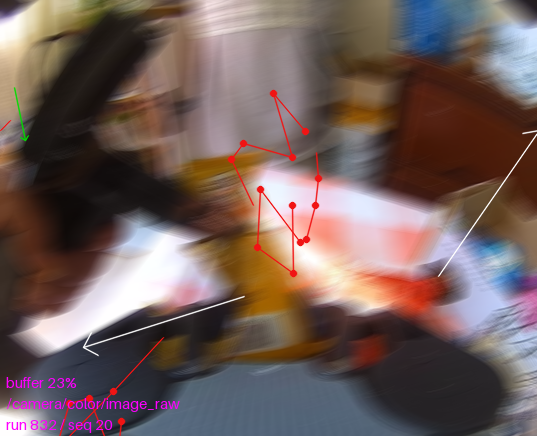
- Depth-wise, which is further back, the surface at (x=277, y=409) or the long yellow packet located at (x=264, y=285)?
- I think the long yellow packet located at (x=264, y=285).
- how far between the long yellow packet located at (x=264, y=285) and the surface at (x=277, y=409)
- ~81mm
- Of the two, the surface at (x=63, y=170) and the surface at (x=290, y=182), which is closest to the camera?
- Should be the surface at (x=63, y=170).
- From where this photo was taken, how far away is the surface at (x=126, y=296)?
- Looks like 204mm.
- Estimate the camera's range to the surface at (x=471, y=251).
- Approximately 136mm.
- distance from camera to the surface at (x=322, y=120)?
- It's about 596mm away.
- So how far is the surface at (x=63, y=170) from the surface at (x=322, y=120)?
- Around 629mm.
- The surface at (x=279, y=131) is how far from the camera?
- The surface at (x=279, y=131) sits about 581mm away.
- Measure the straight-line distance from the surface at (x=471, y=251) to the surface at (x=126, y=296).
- The distance is about 292mm.
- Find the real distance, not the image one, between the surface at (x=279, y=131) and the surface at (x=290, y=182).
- The distance is about 325mm.
